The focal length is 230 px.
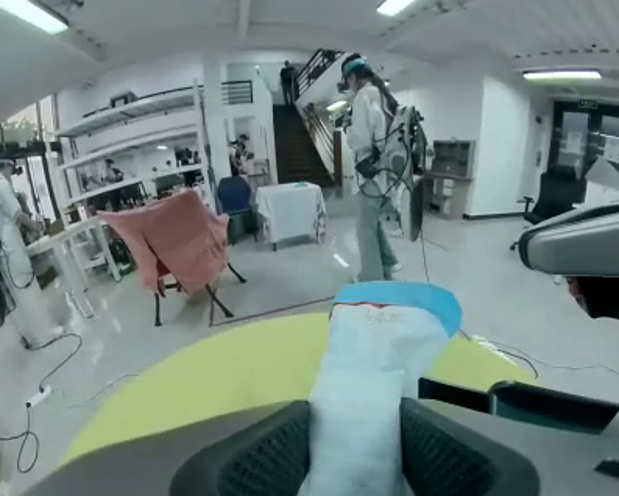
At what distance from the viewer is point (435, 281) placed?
189.6 centimetres

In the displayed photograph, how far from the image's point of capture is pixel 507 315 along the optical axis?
52.23 inches

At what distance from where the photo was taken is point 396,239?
116.54 inches

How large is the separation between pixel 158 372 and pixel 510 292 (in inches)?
92.52

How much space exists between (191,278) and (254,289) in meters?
0.669

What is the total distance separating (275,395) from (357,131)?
152.4 cm

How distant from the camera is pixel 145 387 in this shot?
0.910 ft

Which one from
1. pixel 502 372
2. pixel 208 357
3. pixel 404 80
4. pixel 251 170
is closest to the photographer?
pixel 502 372

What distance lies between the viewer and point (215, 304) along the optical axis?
1.883 m

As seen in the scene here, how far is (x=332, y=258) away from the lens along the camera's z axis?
2.522 meters

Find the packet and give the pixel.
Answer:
(364, 420)

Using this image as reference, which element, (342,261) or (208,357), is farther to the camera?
(342,261)

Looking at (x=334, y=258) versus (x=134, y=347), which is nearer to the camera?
(x=134, y=347)

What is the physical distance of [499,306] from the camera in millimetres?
1443

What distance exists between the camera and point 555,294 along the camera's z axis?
4.752 ft

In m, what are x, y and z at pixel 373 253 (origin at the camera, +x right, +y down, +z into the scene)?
(0.481, 0.035, 1.761)

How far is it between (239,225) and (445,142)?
12.631ft

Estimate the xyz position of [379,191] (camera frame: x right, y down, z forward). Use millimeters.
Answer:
(459, -393, 1552)
